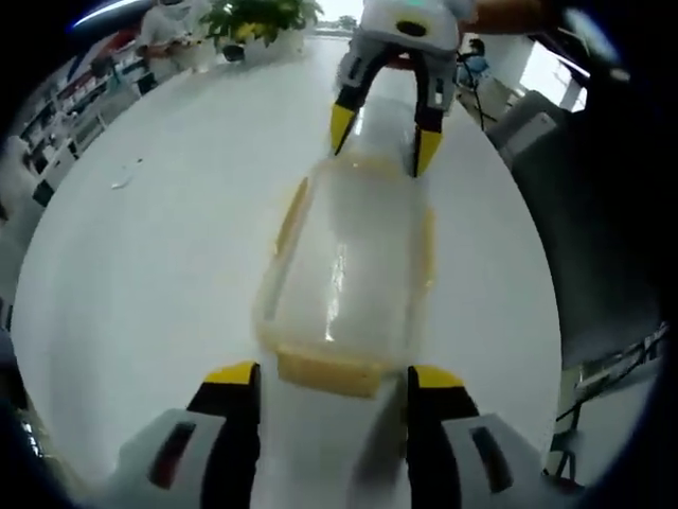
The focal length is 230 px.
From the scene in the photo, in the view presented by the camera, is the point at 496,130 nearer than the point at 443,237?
No

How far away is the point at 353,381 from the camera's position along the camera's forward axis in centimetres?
12.4

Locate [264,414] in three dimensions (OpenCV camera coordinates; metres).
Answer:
(-0.046, 0.097, 0.114)

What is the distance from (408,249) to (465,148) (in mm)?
233

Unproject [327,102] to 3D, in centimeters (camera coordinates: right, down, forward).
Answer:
(-1.4, -25.9, 29.6)

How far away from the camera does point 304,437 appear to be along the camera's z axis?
10.9cm

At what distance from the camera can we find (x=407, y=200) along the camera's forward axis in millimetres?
198

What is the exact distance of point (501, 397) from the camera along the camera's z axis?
121mm

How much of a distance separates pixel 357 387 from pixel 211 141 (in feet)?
1.063

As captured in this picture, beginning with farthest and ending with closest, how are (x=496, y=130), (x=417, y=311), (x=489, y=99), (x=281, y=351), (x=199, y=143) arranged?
(x=489, y=99), (x=496, y=130), (x=199, y=143), (x=417, y=311), (x=281, y=351)

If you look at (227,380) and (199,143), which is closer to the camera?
(227,380)

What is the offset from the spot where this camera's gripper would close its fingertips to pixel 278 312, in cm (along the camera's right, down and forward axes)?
(-3.7, -1.7, 2.0)

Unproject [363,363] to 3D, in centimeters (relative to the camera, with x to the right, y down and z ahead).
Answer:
(1.7, 6.2, 12.9)

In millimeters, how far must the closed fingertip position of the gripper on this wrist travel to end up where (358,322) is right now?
29

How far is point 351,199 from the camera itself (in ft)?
0.634

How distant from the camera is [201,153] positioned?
225mm

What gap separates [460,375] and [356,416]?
0.081 metres

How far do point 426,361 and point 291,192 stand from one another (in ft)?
0.582

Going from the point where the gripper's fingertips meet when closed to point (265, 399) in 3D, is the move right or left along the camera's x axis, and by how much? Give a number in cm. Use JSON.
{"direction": "left", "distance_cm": 4.3}

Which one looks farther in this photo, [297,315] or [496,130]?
[496,130]

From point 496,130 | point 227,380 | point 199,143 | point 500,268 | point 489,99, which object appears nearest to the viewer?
point 227,380

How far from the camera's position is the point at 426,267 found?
168 millimetres

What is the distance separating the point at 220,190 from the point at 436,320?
0.226m

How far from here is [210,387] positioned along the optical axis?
0.079 meters

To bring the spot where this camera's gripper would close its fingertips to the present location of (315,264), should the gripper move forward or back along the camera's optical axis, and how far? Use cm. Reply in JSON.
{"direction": "forward", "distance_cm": 3.8}

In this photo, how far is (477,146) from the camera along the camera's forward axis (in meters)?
0.280

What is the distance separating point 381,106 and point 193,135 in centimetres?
30.6
